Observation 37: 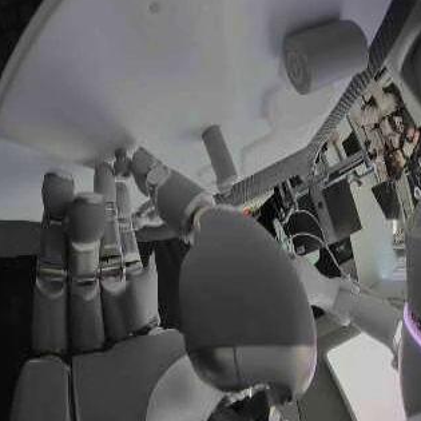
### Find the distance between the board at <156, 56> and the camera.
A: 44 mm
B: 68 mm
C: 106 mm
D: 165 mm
B

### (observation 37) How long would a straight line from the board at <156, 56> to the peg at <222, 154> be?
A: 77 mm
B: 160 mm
A

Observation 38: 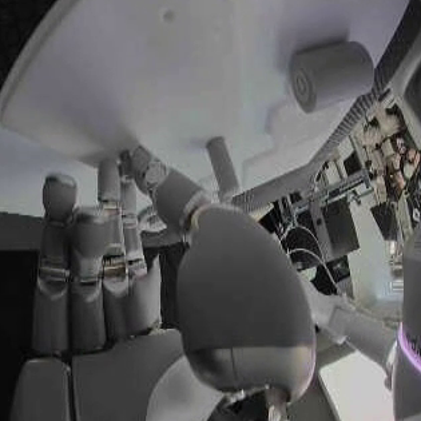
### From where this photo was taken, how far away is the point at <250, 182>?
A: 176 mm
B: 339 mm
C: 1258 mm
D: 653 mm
B

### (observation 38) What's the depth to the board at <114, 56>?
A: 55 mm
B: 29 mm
A

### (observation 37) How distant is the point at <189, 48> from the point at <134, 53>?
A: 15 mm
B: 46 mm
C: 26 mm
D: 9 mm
C

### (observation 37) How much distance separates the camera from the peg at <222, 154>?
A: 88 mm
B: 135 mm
B

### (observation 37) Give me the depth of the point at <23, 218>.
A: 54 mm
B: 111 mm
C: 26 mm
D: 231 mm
B

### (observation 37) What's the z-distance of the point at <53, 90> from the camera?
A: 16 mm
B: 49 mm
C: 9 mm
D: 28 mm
B

